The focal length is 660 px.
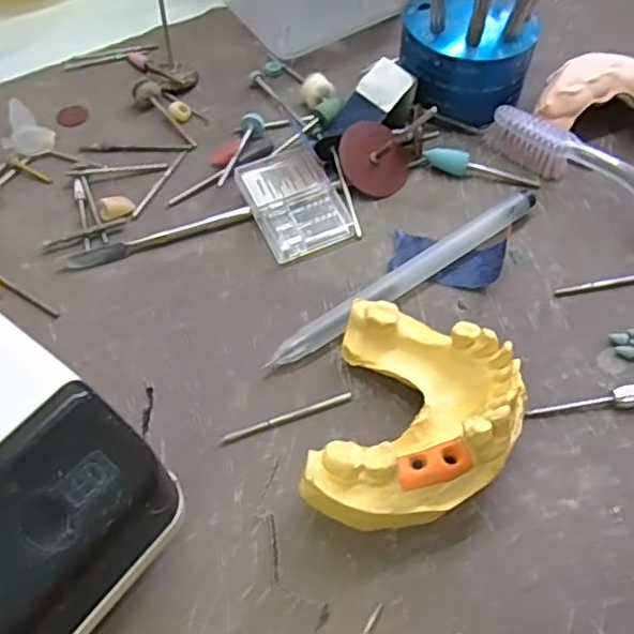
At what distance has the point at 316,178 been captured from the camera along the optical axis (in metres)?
0.271

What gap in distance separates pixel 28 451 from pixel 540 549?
145 millimetres

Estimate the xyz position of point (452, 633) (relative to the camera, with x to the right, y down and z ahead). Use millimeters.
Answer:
(37, 87, 181)

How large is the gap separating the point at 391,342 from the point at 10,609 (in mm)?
132

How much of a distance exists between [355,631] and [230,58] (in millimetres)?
265

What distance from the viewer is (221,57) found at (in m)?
0.328

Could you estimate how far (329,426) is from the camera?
217mm

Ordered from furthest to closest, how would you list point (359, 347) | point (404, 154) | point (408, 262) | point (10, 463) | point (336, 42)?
point (336, 42)
point (404, 154)
point (408, 262)
point (359, 347)
point (10, 463)

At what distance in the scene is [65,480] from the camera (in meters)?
0.144

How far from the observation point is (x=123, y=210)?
0.870 feet

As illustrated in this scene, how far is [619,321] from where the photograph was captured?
243mm

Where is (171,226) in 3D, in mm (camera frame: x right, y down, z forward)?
(-58, -36, 266)

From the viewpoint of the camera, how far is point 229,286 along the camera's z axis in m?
0.249

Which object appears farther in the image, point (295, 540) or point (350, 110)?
point (350, 110)

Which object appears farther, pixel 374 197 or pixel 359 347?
pixel 374 197

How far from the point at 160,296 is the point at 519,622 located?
0.160 m

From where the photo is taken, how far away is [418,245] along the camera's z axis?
0.261 m

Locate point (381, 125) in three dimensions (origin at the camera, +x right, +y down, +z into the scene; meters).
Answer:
(0.027, -0.081, 0.279)

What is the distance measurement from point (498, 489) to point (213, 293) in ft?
0.397

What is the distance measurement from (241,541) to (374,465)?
0.159 feet

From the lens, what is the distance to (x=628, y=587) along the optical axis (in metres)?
0.190

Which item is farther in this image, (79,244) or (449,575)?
(79,244)

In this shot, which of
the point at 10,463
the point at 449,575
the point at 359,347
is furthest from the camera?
the point at 359,347
